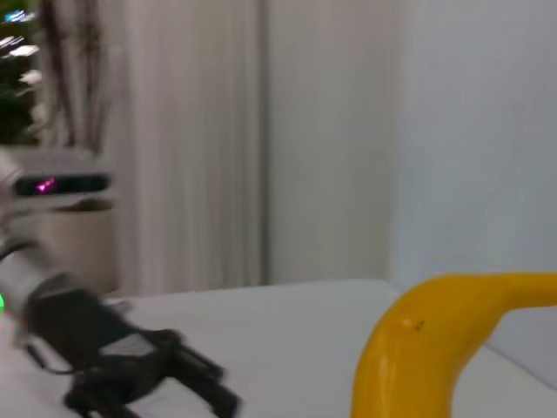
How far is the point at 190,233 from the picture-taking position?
1638 mm

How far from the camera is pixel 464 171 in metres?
0.631

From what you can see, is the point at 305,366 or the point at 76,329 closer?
the point at 76,329

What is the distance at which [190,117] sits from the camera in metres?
1.543

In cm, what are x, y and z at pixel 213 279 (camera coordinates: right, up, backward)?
(-22.8, -22.5, -169.9)

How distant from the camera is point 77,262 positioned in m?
1.856

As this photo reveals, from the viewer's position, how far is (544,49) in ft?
1.688

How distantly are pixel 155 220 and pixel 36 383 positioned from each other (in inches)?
45.09

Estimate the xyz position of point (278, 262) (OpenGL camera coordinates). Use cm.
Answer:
(-1.9, -15.8, -158.4)

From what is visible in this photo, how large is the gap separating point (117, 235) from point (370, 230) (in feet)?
3.623

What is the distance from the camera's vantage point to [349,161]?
3.588 ft

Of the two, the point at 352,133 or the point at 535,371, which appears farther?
the point at 352,133

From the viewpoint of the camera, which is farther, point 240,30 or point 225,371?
point 240,30

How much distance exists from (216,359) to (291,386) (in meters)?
0.089

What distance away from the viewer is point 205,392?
352 mm

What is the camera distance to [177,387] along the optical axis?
1.590ft

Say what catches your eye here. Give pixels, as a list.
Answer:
- banana (418,349)

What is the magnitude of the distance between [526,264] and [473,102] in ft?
0.642
